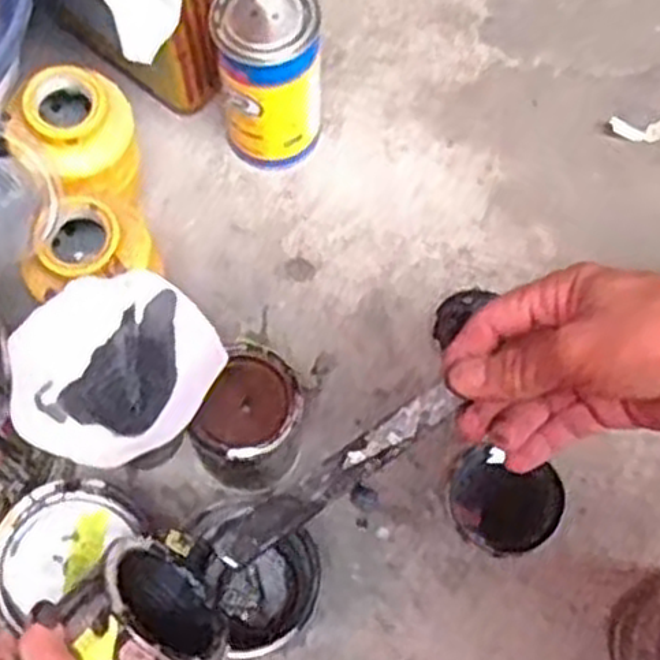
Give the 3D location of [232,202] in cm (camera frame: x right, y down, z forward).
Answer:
(-7.6, -9.8, 75.3)

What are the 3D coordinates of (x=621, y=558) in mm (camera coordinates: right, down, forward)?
(194, 154, 658)

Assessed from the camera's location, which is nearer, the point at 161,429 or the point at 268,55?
the point at 161,429

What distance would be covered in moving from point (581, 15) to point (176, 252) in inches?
15.18

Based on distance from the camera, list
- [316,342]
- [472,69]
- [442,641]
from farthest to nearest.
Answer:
1. [472,69]
2. [316,342]
3. [442,641]

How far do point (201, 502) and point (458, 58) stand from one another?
41.5cm

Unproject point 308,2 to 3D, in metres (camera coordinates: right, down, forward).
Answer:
(-0.016, -0.216, 0.654)

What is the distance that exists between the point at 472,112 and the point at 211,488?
35.8 cm

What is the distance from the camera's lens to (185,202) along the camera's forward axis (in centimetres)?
75.6

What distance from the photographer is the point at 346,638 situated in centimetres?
63.7

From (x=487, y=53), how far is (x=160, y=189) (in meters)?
0.29

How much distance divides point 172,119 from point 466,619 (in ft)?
1.46

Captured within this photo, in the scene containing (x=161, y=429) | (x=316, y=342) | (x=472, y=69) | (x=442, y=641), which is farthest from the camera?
(x=472, y=69)

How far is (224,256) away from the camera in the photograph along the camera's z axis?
742 millimetres

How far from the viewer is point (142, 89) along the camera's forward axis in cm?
78.4

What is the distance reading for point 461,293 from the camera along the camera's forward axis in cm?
72.4

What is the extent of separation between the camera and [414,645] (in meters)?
0.64

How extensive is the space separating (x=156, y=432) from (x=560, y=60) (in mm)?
487

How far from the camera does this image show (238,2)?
65.2cm

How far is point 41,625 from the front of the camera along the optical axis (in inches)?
16.53

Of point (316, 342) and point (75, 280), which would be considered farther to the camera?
point (316, 342)

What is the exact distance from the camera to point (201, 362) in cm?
52.8
